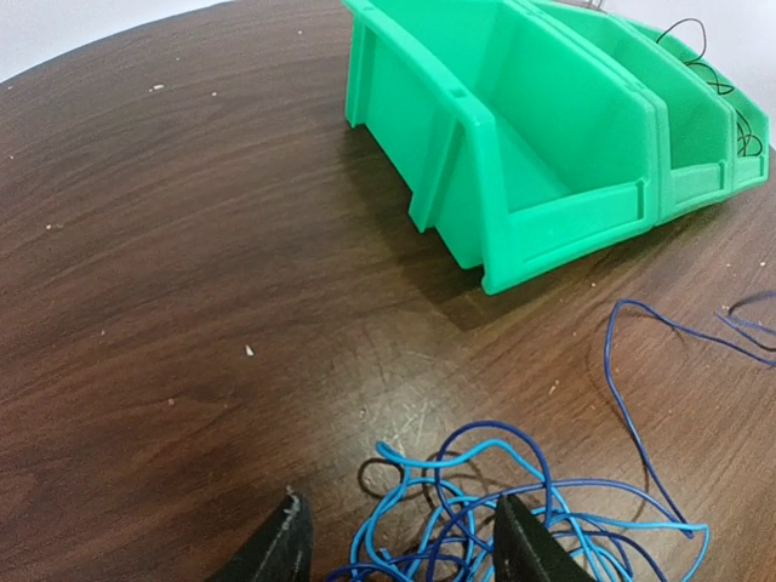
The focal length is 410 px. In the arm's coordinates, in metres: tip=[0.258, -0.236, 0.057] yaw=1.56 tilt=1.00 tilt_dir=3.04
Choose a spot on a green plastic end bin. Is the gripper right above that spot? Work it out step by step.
Green plastic end bin: pixel (521, 144)
Spot straight below the gripper: (383, 520)
Gap right in the image ≈ 0.084 m
Gap up in the image ≈ 0.217 m
Image right, in the arm's axes = (cos(yaw), sin(yaw)) = (cos(1.56), sin(1.56)) = (0.011, 1.000)
Image up, in the arm's axes = (-sin(yaw), cos(yaw)) = (-1.000, 0.011)
Move = gap right · image right + gap up · image up = 0.084 · (0.011, 1.000) + 0.217 · (-1.000, 0.011) = (-0.216, 0.086) m
Target = tip + move = (0.258, -0.236) + (-0.216, 0.086) = (0.042, -0.150) m
Distance to move = √((-0.216)² + 0.086²) = 0.232 m
Lined up (within 0.02 m)? 0.232 ≥ 0.02, so no
